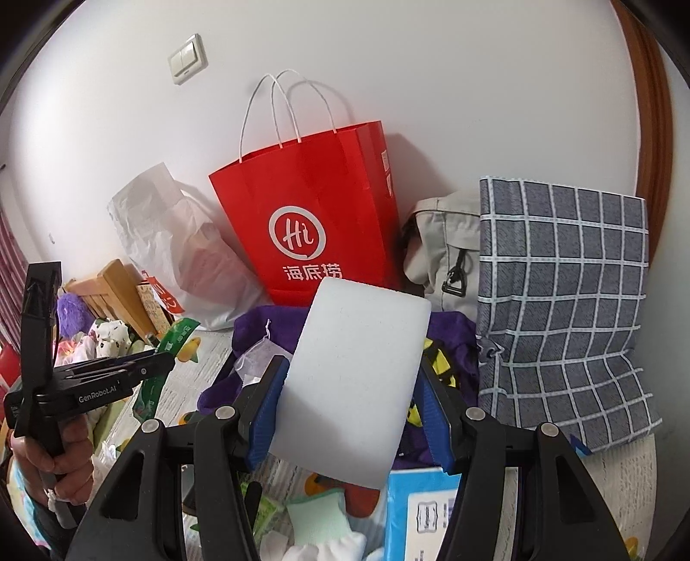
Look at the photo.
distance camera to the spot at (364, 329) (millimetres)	103
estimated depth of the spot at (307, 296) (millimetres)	428
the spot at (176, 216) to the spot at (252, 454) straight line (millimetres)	398
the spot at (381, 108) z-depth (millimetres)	316
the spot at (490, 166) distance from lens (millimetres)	329
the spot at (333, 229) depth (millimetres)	330
